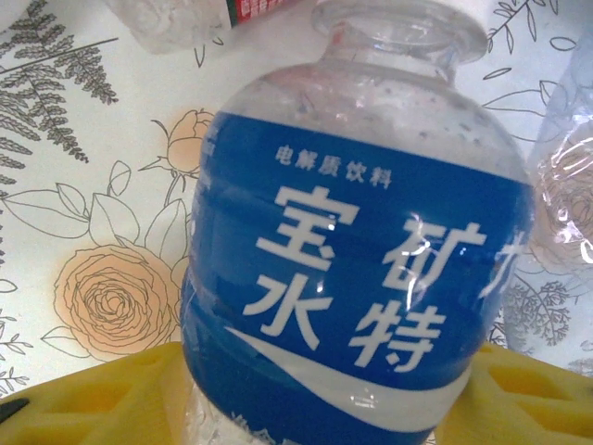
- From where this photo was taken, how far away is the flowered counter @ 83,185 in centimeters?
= 10.5
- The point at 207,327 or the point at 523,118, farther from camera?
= point at 523,118
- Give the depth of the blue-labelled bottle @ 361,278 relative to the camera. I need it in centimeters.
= 5.1
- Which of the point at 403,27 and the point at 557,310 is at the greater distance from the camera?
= point at 557,310
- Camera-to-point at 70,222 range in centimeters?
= 10.8
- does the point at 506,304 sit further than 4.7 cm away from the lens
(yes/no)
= yes
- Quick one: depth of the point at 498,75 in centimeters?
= 10.0
